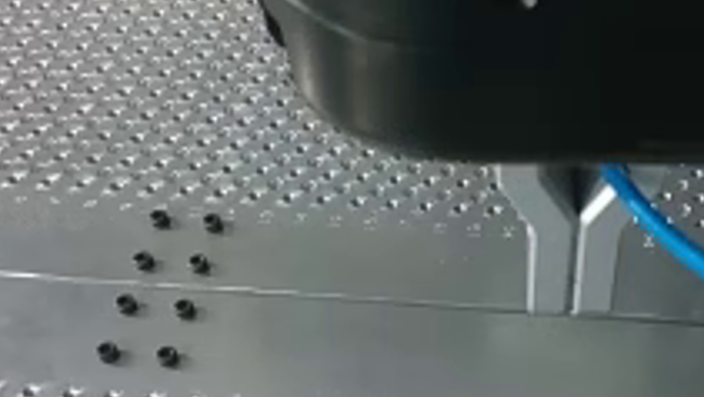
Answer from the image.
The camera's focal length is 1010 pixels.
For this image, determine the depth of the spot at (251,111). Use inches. ~25.8 in
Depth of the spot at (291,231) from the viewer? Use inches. ~23.0 in
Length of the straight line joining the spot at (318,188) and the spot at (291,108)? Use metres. ~0.074 m
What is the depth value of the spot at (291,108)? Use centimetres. ~65.6 cm
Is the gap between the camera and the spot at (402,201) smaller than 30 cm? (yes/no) no
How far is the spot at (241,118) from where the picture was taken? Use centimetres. ~65.1 cm
